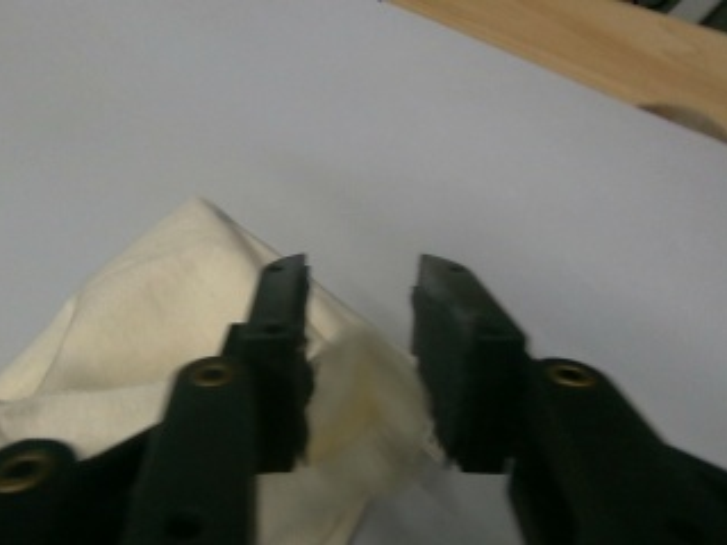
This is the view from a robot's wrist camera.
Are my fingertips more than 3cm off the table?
Yep
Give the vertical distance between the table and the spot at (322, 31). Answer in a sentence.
Measured up from the table, the spot at (322, 31) is at 0.0cm.
